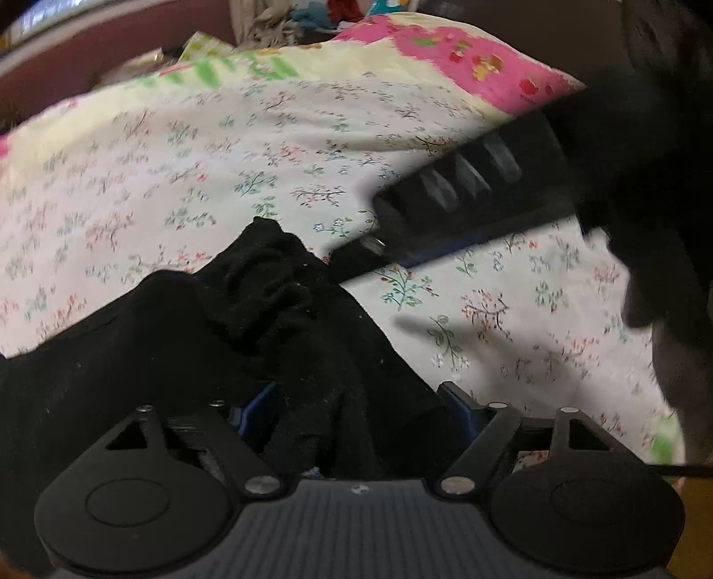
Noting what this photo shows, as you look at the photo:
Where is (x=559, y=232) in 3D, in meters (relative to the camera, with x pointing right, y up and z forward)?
(0.247, 0.090, 0.354)

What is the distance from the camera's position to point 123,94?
39.2 centimetres

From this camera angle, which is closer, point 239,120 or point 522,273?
point 522,273

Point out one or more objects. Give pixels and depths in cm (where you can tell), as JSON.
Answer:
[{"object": "black pants", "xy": [267, 311]}, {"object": "flowered bed sheet", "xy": [200, 169], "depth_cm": 31.0}]

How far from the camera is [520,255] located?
1.020ft

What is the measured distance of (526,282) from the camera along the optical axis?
29.0cm

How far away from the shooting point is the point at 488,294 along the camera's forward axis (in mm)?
270

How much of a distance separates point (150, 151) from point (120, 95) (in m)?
0.254

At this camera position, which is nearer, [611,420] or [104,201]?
[611,420]

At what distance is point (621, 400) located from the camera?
212 mm

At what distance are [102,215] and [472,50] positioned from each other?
1.034 m

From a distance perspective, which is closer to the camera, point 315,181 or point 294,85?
point 315,181

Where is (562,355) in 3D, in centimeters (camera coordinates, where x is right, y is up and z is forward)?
(17.3, -4.3, 24.5)

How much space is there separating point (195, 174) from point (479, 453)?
14.05 inches

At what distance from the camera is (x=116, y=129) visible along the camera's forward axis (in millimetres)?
323

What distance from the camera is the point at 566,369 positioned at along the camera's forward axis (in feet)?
0.776

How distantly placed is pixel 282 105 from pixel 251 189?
0.641ft

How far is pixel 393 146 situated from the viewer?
394 millimetres
